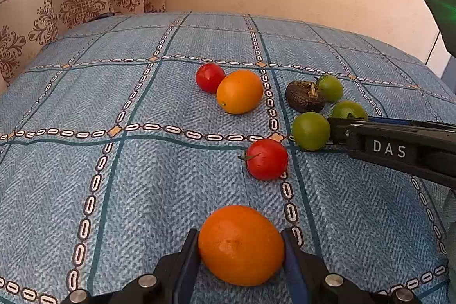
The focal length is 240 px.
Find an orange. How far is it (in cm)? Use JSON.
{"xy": [239, 246], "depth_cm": 9.8}
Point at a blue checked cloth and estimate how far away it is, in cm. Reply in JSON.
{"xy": [85, 175], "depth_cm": 13.7}
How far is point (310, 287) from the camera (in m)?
0.074
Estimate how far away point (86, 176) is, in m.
0.137
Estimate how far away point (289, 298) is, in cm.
11.1
